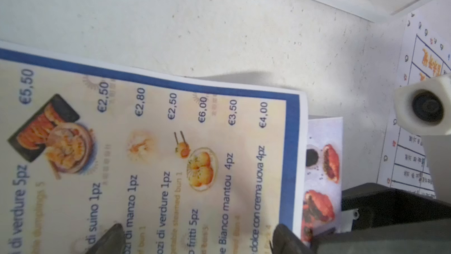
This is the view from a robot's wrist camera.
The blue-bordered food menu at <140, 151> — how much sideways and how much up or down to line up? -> Translate 3.2cm to the left and 3.3cm up.
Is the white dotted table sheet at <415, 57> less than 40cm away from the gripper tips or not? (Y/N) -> Y
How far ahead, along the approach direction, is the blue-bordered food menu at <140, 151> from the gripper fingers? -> 2.0cm or so.
